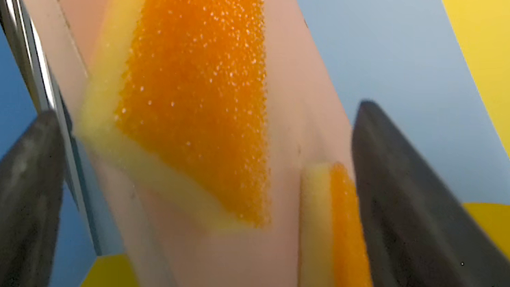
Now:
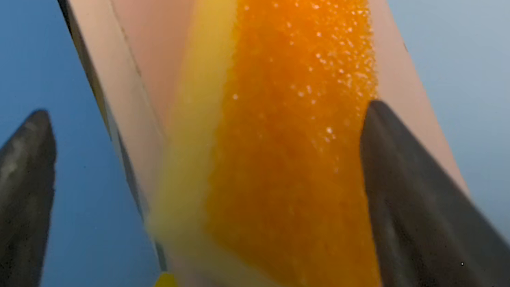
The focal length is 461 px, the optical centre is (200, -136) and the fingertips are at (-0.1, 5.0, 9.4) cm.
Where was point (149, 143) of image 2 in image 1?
[75, 76]
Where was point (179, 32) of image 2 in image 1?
out of view
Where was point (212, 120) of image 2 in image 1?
[124, 57]
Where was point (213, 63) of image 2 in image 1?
[126, 17]
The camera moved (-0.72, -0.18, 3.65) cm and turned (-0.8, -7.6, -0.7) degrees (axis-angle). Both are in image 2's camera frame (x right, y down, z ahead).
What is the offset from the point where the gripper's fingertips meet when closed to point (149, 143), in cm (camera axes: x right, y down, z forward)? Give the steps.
In image 1: (75, 76)
Lens distortion: small
Without the rotation = (75, 76) rotated by (0.8, 7.6, 0.7) degrees = (137, 62)
Disparity in y = 62 - 143 = -81 px
Pixels from centre = 62 - (-136) = 198 px
Depth = (focal length * move down - pixels from centre * move ahead) / disparity = (461 * (-0.18) - 198 * 3.65) / (-81) = (-82.98 - 722.7) / (-81) = -805.68 / (-81) = 9.9 cm
Right of the camera ≈ -1.1 cm
Down from the camera ≈ 5.6 cm
From the fingertips = (right, down, depth) - fingertips = (-1.1, 5.6, 9.9) - (-0.1, 5.0, 9.4) = (-1.0, 0.6, 0.5) cm
Between the fingers? yes
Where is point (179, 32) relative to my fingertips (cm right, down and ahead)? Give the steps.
In image 1: out of view, so can't triangulate
Estimated depth ≈ 11.4 cm
Right of the camera ≈ -0.5 cm
Down from the camera ≈ 3.9 cm
From the fingertips = (right, down, depth) - fingertips = (-0.5, 3.9, 11.4) - (-0.1, 5.0, 9.4) = (-0.4, -1.1, 2.0) cm
Between the fingers? no
